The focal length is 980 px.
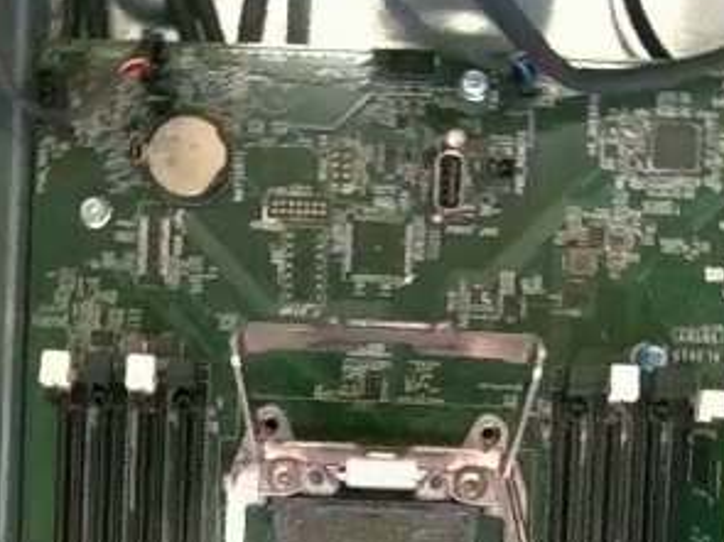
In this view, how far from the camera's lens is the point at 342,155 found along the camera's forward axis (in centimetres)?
25.4

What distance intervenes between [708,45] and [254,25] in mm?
122

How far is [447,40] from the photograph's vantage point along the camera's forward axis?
0.270m

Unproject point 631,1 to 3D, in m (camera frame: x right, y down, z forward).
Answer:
(0.070, -0.069, 0.259)

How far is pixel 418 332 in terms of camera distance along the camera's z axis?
0.249 meters

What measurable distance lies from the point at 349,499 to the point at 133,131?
0.109 metres

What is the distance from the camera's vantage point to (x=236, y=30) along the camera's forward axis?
0.272 m

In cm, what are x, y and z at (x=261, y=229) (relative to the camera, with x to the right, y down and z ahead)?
(-2.6, -1.0, 25.2)

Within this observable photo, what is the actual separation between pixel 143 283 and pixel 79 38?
0.072 meters

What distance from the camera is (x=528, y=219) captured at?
252 millimetres

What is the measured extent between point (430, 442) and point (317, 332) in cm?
4.0

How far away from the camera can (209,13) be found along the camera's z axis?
0.268m

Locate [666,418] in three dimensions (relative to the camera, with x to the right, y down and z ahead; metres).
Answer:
(0.075, 0.036, 0.238)

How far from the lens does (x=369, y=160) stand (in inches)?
9.99

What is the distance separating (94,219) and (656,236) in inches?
5.66

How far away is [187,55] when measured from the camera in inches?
10.13

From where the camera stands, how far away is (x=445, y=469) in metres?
0.241

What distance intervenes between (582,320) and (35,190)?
14.5 cm
